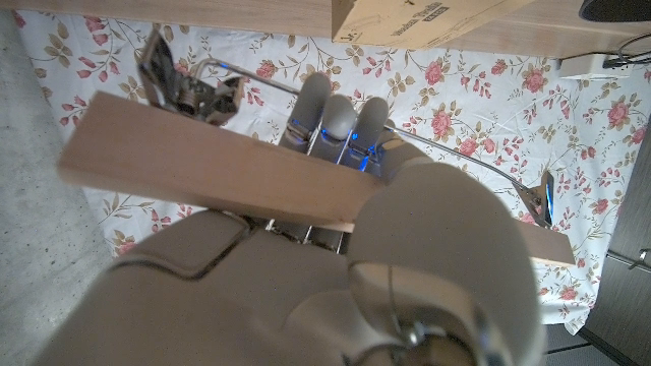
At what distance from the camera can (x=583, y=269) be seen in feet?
2.593

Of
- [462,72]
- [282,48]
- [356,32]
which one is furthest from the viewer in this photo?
[462,72]

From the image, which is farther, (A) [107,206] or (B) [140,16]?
(A) [107,206]

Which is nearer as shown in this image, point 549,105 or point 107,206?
point 107,206

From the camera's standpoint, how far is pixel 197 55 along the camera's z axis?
48.0cm

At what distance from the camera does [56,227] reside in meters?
0.554

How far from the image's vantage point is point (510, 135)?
0.631 meters

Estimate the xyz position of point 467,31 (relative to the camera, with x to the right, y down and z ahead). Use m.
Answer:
(0.168, -0.169, 0.260)

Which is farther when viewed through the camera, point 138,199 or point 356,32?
point 138,199

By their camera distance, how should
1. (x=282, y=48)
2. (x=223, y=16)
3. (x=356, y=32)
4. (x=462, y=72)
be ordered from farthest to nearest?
1. (x=462, y=72)
2. (x=282, y=48)
3. (x=223, y=16)
4. (x=356, y=32)

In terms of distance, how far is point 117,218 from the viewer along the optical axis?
54.7 centimetres

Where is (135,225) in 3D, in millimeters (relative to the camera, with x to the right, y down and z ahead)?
(-463, 84, 559)

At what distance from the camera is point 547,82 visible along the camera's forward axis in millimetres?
611

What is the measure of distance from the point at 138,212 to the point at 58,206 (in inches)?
8.13

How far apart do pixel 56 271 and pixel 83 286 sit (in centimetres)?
8.9

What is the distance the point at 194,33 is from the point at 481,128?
73.1 centimetres

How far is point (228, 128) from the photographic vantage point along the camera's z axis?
1.738 ft

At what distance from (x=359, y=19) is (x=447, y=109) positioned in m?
0.454

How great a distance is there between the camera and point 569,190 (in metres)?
0.704

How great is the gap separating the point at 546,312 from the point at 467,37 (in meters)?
0.931

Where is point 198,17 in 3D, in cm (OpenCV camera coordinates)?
(-22.4, -28.7, 40.9)

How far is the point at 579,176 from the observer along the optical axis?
698mm

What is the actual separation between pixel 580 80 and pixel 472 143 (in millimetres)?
343
